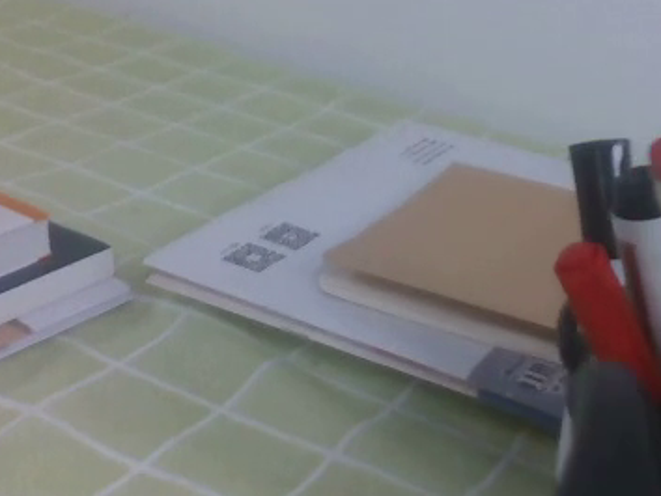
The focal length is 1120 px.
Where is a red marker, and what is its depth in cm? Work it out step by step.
Pixel: (609, 323)
Opposite edges: (587, 338), (636, 315)
Size in the image = sqrt((636 - 587)**2 + (338 - 315)**2) = 54 px
True size ~ 1.2 cm
Distance = focal length * true size / size in the image = 1120 * 1.2 / 54 = 24.9 cm
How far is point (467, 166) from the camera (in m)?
0.545
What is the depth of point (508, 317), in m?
0.409
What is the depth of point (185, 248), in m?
0.464
